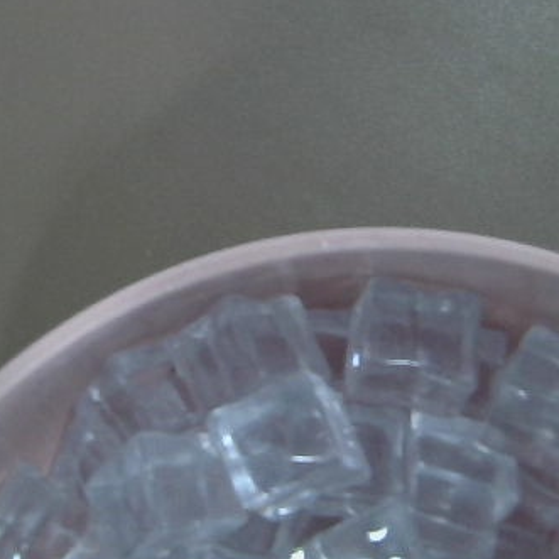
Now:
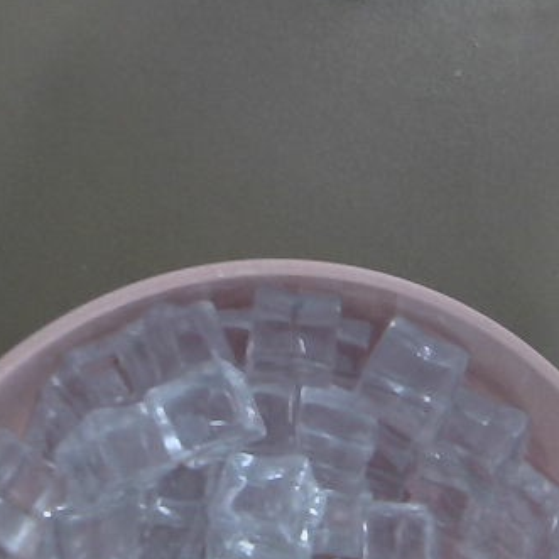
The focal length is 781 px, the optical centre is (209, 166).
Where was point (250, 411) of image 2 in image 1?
[349, 443]
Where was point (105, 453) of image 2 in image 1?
[151, 494]
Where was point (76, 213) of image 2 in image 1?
[135, 188]
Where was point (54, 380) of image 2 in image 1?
[93, 393]
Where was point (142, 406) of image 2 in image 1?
[204, 437]
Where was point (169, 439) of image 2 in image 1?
[239, 479]
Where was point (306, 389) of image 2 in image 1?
[421, 416]
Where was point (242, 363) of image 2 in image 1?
[338, 379]
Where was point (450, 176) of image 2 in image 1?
out of view
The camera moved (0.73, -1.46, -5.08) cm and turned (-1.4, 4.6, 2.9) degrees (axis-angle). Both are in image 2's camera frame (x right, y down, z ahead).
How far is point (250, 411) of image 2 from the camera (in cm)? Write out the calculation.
In image 1: (349, 443)
Lens distortion: small
With the camera's turn undone = (349, 443) rotated by (1.4, -4.6, -2.9) degrees = (297, 413)
Disparity in x = 297 - 250 = 47 px
Pixels from centre = 297 - 209 = 88 px
Depth = (focal length * move right - pixels from centre * move ahead) / disparity = (781 * 0.73 - 88 * (-5.08)) / 47 = (570.13 - (-447.04)) / 47 = 1017.17 / 47 = 21.6 cm
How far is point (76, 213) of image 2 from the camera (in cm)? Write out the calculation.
In image 1: (135, 188)
Lens distortion: small
With the camera's turn undone = (135, 188) rotated by (1.4, -4.6, -2.9) degrees = (72, 174)
Disparity in y = 174 - 213 = -39 px
Pixels from centre = 174 - 166 = 8 px
Depth = (focal length * move down - pixels from centre * move ahead) / disparity = (781 * (-1.46) - 8 * (-5.08)) / (-39) = (-1140.26 - (-40.64)) / (-39) = -1099.62 / (-39) = 28.2 cm
